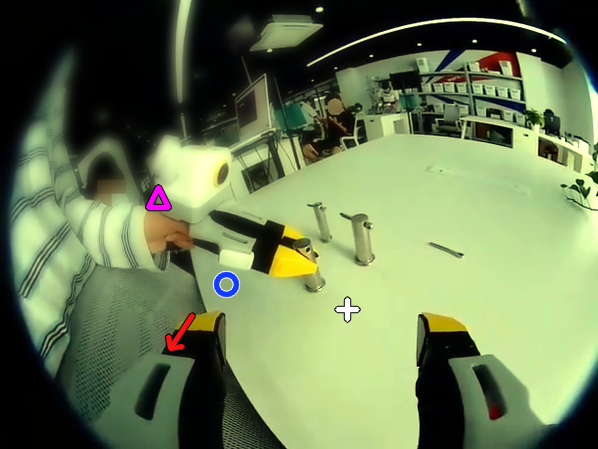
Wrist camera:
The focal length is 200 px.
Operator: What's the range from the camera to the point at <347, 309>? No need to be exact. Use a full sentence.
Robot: The distance between the camera and the point at <347, 309> comes out to 0.20 metres.
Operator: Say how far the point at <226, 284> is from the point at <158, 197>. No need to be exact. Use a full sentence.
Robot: The straight-line distance between the point at <226, 284> and the point at <158, 197> is 0.18 metres.
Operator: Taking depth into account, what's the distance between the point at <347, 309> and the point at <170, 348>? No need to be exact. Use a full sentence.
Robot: distance from the point at <347, 309> to the point at <170, 348> is roughly 0.17 metres
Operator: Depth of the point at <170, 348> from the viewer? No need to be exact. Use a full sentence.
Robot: Along the camera's viewing axis, the point at <170, 348> is 0.06 metres out.
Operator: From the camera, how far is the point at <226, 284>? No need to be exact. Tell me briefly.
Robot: The point at <226, 284> is at a depth of 0.28 metres.
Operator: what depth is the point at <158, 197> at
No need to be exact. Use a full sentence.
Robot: The point at <158, 197> lies at roughly 0.15 metres from the camera.
